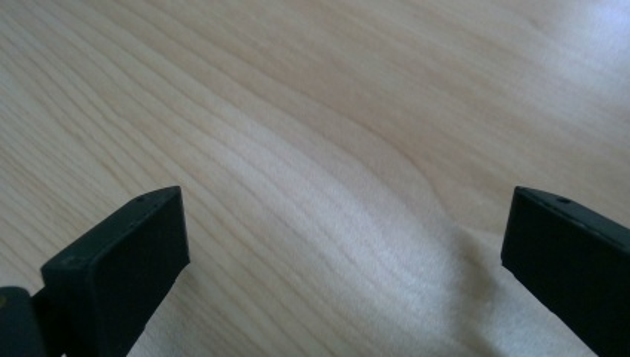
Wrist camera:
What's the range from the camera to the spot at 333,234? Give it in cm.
11.4
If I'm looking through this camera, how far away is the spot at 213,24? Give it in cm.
16.5
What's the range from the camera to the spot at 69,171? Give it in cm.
13.2
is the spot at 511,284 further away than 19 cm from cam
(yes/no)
No.
